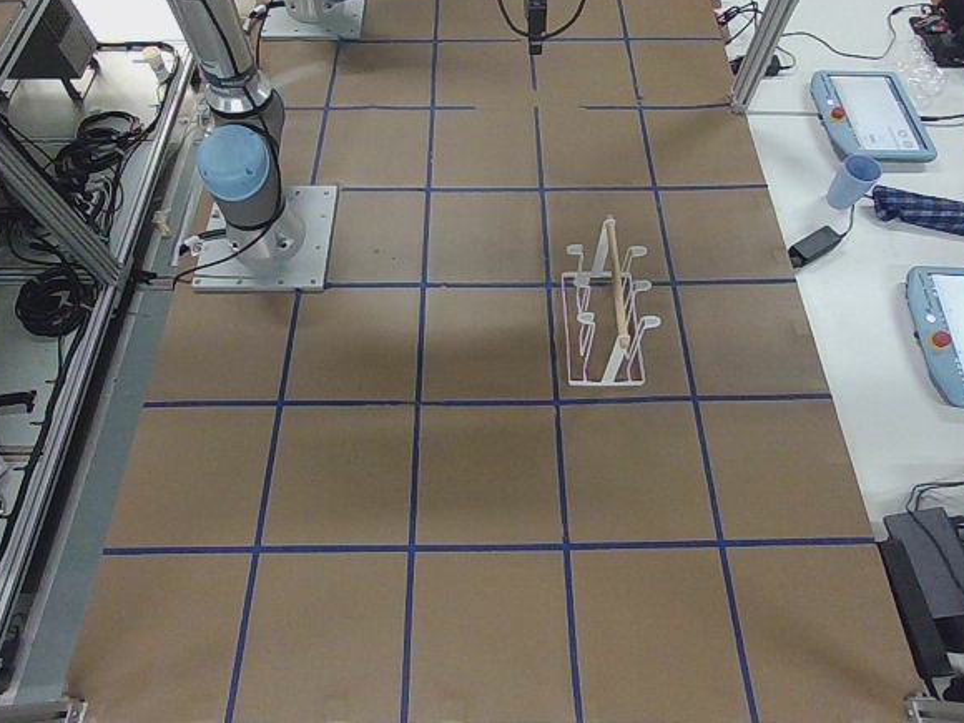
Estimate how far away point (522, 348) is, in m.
1.113
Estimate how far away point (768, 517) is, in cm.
96.0
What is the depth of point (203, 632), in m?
0.891
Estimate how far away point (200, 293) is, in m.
1.168
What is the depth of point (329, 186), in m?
1.292
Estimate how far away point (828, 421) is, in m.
1.043
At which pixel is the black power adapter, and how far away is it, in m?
(801, 253), 1.284 m
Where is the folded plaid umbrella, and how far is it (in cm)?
(895, 205), 132.6 cm
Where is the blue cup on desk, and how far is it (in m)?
(858, 173), 1.309 m
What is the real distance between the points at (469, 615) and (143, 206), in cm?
188.3
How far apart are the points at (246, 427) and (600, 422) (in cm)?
60.2
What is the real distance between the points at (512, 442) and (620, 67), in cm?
98.2
